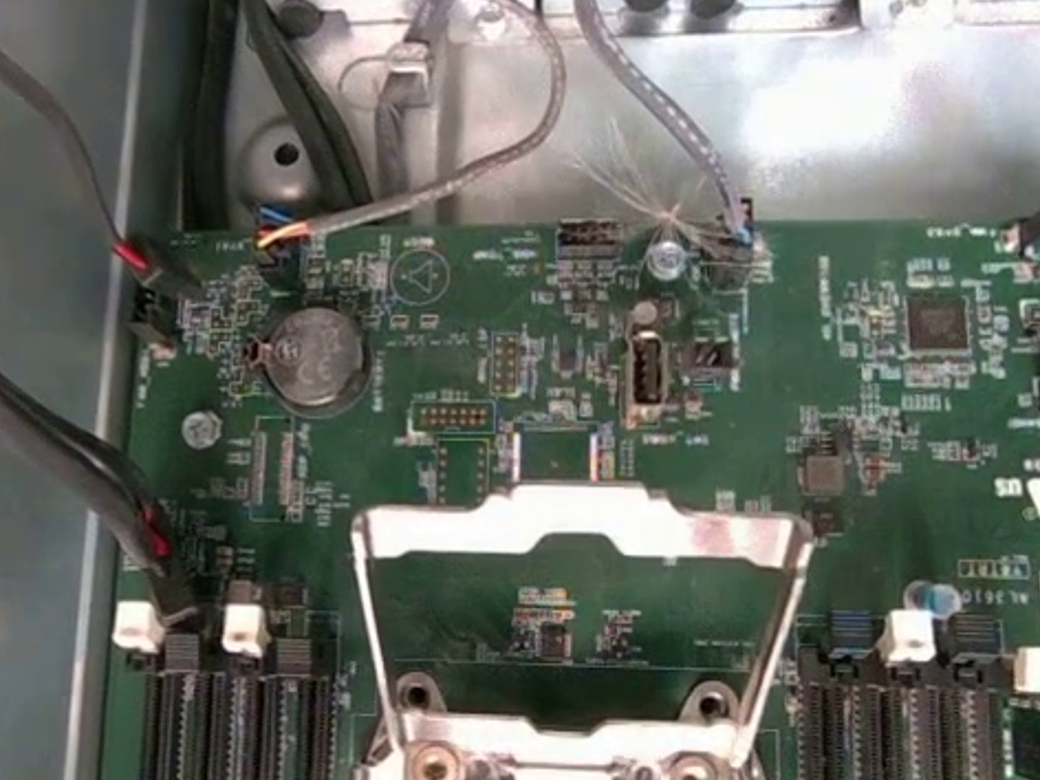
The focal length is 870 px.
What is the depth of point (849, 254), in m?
0.173
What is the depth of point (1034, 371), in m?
0.166
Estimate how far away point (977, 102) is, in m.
0.190
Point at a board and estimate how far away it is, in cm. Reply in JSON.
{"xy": [856, 391], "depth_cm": 16.9}
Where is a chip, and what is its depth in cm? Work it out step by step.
Pixel: (939, 329)
Edge pixels: (908, 323), (968, 323)
Size in the image = 968 − 908 = 60 px
Actual size ≈ 1.1 cm
Distance from the camera = focal length × actual size ÷ size in the image = 870 × 1.1 ÷ 60 = 16.0 cm
